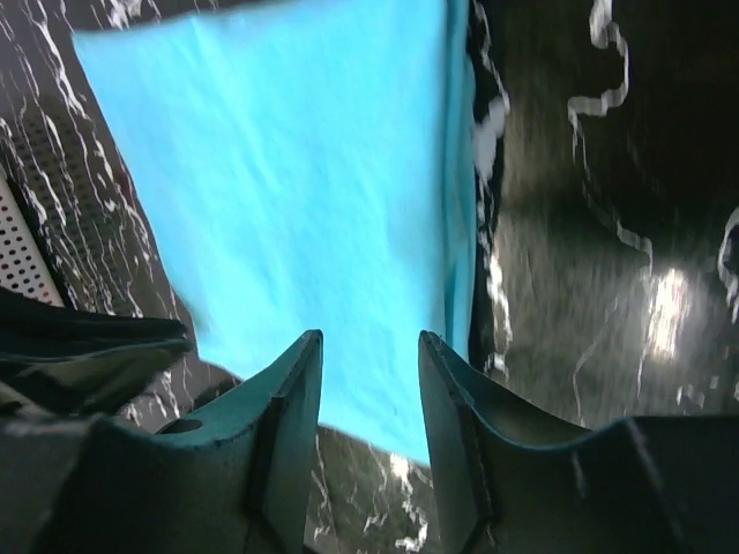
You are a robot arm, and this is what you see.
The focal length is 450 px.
The gripper tips — how far from the turquoise cloth @ (293, 135), in cm? Round it. Return JSON. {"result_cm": 10}
